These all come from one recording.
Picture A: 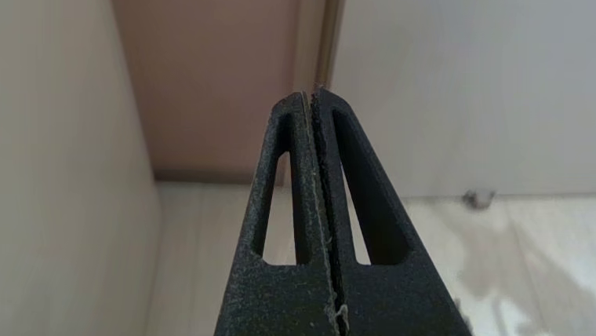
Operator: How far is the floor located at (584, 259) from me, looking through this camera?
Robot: ~37.0 inches.
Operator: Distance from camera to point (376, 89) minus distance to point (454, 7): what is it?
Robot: ~4.2 inches.
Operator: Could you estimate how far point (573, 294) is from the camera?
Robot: ~35.7 inches.
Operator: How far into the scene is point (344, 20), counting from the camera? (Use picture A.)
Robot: ~25.0 inches.
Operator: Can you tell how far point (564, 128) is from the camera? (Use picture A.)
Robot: ~32.7 inches.
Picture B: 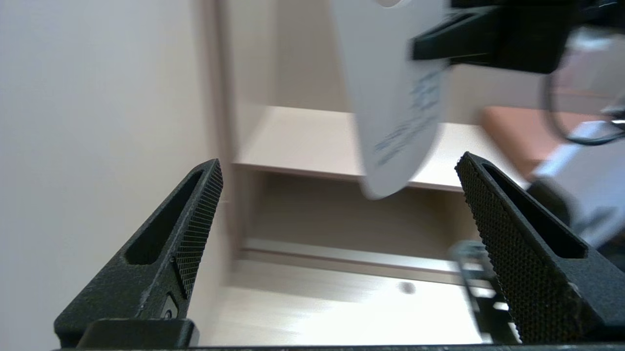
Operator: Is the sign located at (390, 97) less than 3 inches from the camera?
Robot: No.
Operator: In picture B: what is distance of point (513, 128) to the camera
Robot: ~41.9 inches.
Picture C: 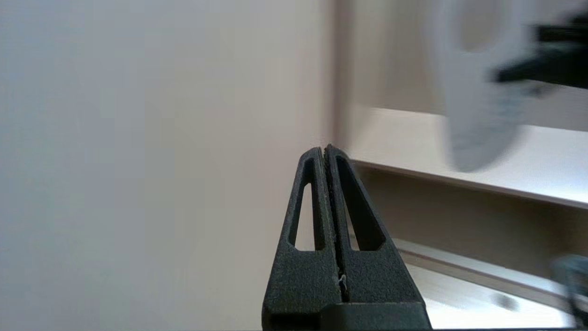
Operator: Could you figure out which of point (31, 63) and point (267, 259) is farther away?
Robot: Point (267, 259).
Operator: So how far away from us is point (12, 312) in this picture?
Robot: ~9.4 inches.
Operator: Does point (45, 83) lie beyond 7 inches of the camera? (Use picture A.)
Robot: Yes.
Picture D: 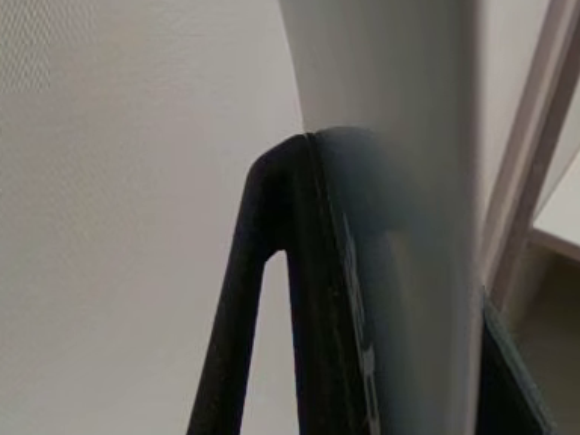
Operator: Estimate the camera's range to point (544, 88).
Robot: ~34.2 inches.
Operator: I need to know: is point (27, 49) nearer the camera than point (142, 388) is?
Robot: Yes.
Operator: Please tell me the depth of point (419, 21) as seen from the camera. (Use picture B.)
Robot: ~6.9 inches.
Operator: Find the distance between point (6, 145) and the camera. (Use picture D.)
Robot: ~7.3 inches.
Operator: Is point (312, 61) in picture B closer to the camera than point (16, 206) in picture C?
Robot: No.
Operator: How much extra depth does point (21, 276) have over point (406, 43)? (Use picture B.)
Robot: ~5.1 inches.
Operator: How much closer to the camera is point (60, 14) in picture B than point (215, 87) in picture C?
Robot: 4.1 inches.
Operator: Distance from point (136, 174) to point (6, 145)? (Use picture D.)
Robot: ~2.3 inches.
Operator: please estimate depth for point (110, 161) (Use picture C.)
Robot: ~11.7 inches.
